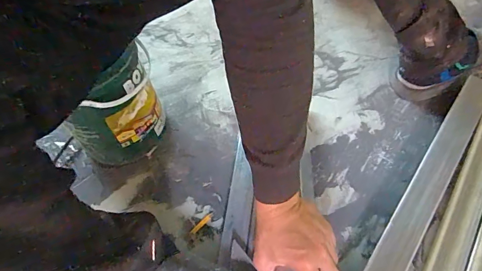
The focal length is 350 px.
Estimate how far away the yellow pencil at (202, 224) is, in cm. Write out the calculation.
Edge pixels: (191, 233), (212, 213)
Physical size across the view: about 5.0 cm
Size in the image = sqrt((212 - 191)^2 + (233 - 213)^2) = 29 px
Distance from the camera = focal length * physical size / size in the image = 350 * 5.0 / 29 = 60.3 cm
